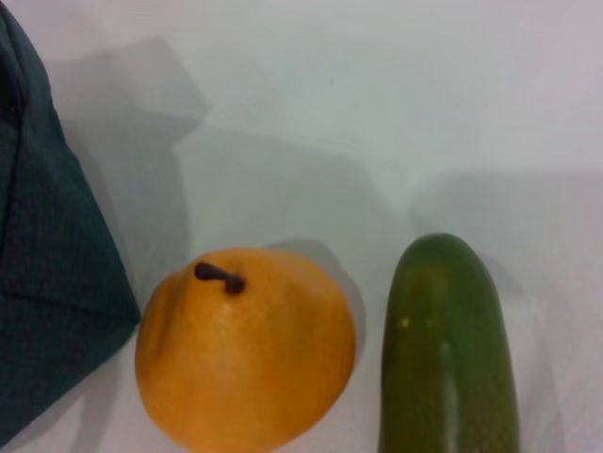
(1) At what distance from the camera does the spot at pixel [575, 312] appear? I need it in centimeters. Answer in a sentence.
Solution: From the viewpoint of this photo, the spot at pixel [575, 312] is 21.6 centimeters away.
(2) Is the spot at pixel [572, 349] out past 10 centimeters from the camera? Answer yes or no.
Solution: yes
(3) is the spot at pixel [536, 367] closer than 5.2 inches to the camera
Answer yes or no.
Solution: no
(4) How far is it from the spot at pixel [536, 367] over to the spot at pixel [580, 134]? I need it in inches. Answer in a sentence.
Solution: The direct distance between the spot at pixel [536, 367] and the spot at pixel [580, 134] works out to 3.9 inches.
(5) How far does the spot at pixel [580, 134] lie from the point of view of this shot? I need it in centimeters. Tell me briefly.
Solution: The spot at pixel [580, 134] sits 23.9 centimeters from the camera.
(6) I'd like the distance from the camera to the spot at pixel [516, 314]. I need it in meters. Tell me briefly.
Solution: The spot at pixel [516, 314] sits 0.217 meters from the camera.
